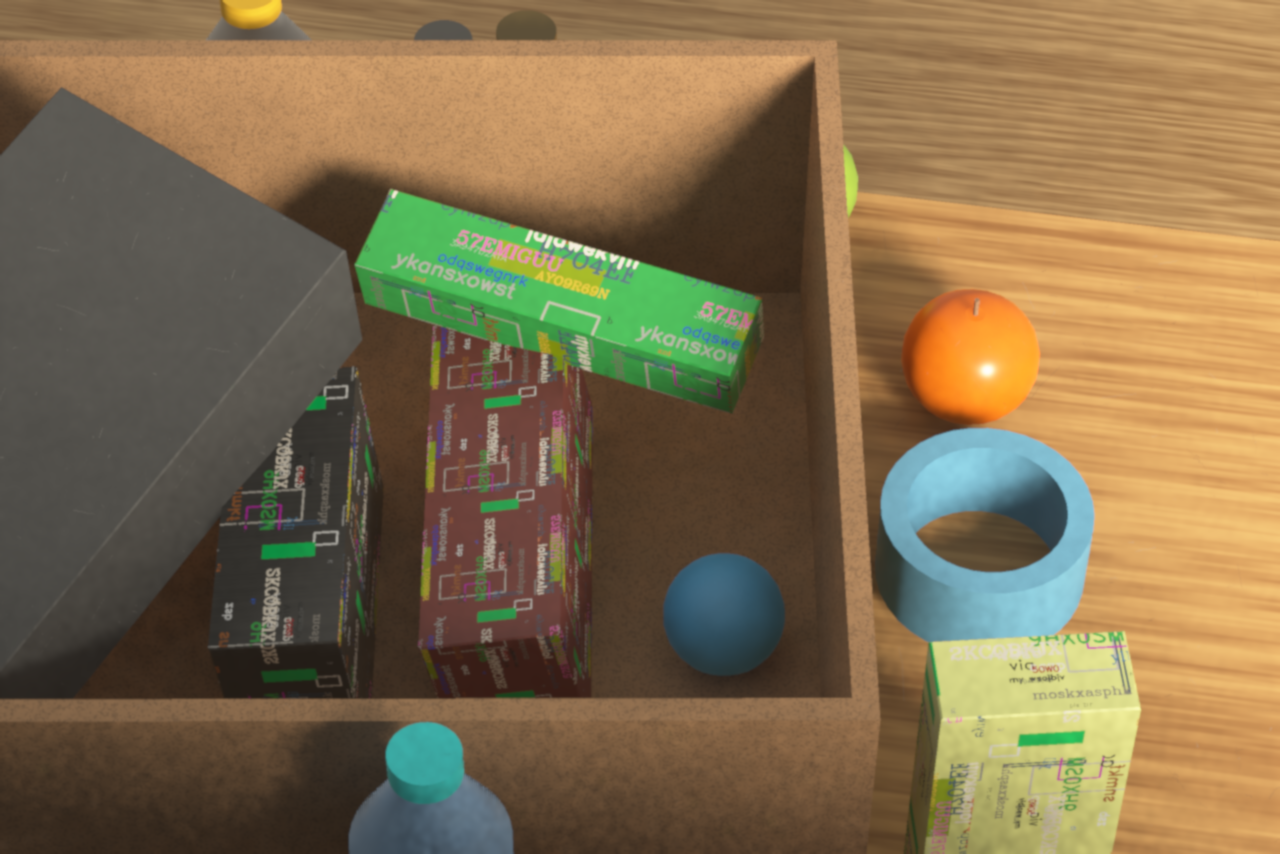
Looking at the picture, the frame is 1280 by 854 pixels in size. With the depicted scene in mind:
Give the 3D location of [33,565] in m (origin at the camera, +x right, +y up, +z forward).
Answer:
(-0.258, -0.059, 1.429)

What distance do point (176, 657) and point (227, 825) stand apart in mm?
186

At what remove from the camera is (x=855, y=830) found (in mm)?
1416

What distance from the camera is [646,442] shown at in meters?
1.668

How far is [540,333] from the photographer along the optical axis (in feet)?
5.175

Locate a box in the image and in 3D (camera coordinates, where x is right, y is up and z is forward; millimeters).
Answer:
(303, 560), at (-151, -60, 1501)

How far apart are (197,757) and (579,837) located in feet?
0.547

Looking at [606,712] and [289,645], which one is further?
[289,645]

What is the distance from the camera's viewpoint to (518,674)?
59.33 inches

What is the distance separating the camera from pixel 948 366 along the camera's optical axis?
1638 mm

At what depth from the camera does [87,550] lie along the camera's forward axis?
1.432 meters

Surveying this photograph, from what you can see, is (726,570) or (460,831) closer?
(460,831)

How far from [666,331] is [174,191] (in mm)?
235

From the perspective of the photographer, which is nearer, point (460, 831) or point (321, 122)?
point (460, 831)

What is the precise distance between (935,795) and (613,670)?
229 millimetres

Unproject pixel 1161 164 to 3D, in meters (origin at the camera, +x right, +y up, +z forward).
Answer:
(0.477, 0.240, 3.069)

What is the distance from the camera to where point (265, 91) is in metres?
1.623

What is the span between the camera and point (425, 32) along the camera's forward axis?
1.716m
